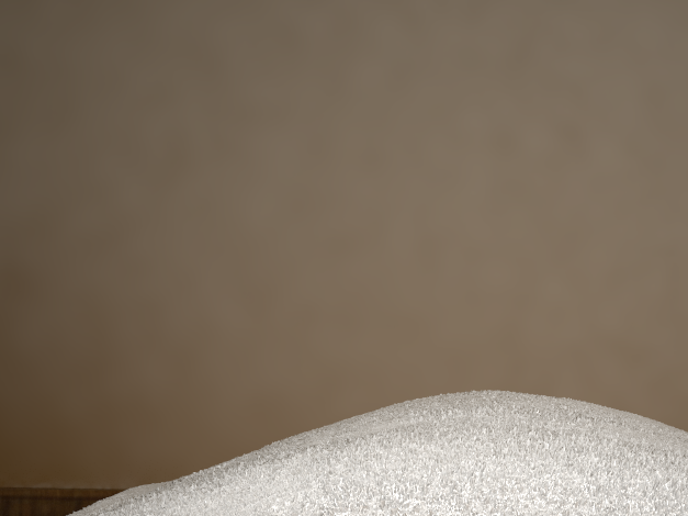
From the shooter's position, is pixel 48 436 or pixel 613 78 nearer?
pixel 613 78

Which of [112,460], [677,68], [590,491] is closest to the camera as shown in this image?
[590,491]

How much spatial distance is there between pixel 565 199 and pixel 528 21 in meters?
0.61

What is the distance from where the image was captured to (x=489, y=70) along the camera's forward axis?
3.13 meters

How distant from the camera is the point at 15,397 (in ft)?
10.8

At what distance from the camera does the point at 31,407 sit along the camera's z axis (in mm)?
3292

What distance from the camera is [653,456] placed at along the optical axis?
42 centimetres

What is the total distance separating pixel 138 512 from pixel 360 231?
2729mm

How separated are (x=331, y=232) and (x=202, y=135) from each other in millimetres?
552

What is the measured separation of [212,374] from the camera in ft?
10.5

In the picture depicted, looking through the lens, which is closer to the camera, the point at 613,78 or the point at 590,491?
the point at 590,491

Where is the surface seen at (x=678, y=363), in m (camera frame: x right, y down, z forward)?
(1.04, 0.33, 2.95)

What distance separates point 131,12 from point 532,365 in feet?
5.91

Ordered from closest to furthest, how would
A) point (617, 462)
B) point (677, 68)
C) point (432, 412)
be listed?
point (617, 462) < point (432, 412) < point (677, 68)

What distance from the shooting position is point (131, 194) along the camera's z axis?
3.30 metres

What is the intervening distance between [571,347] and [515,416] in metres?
2.55

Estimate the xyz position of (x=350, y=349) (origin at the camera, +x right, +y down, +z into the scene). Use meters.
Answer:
(0.02, 0.29, 3.13)

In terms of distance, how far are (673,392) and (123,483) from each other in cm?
177

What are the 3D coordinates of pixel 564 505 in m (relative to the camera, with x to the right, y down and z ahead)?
(0.08, 0.10, 0.37)

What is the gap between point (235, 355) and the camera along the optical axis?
3.19 m

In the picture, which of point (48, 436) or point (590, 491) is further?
point (48, 436)

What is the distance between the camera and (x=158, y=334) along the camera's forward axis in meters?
3.24

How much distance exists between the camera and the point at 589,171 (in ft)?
10.0
